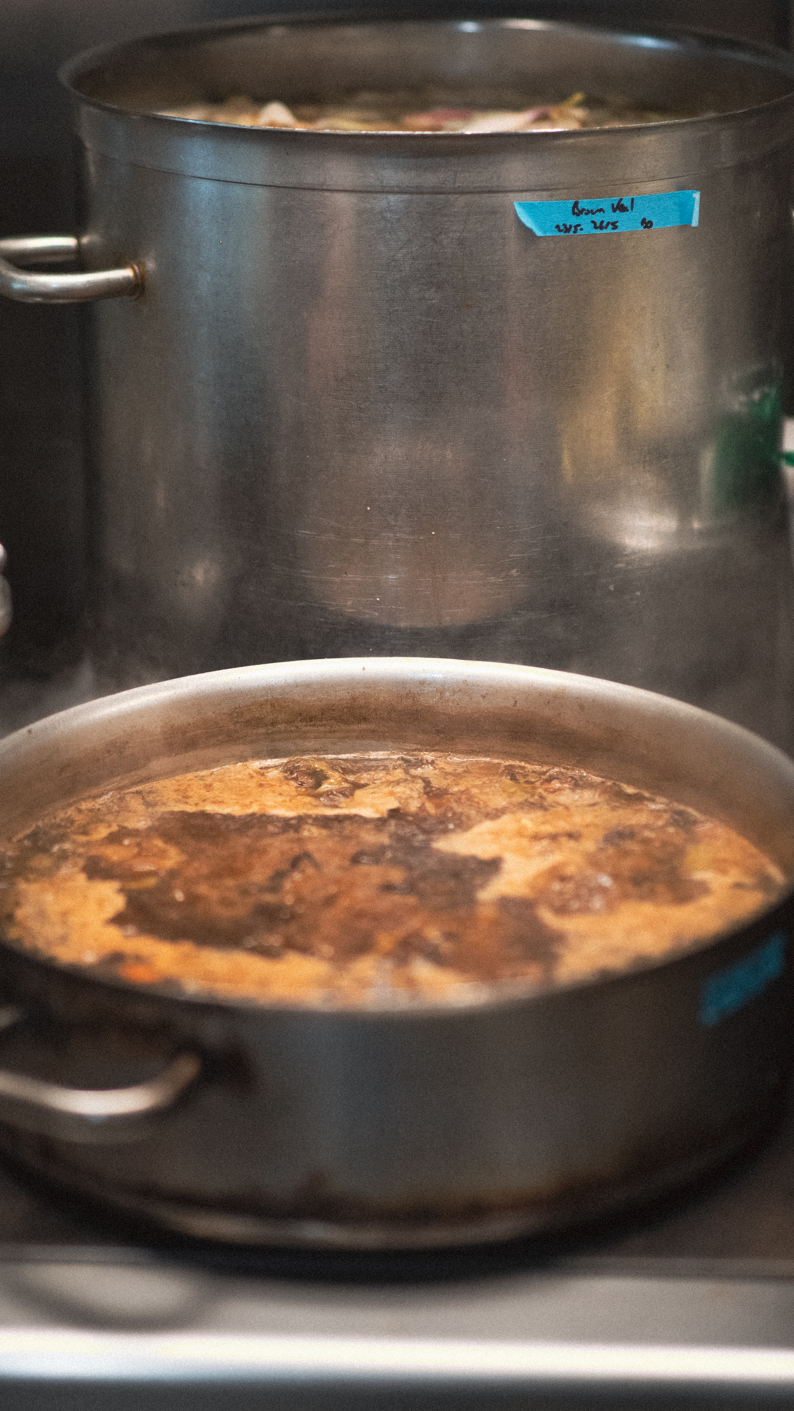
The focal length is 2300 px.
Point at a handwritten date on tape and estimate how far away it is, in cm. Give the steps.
Position in the image: (609, 213)
Edge pixels: (519, 219), (699, 208)
Span in the image = √((699 - 519)² + (219 - 208)²) = 180 px
Physical span ≈ 10.0 cm
Depth = focal length · physical span / span in the image = 2300 · 10.0 / 180 = 127.8 cm
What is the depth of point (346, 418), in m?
1.305
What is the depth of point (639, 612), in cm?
136.7
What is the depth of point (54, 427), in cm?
163.6
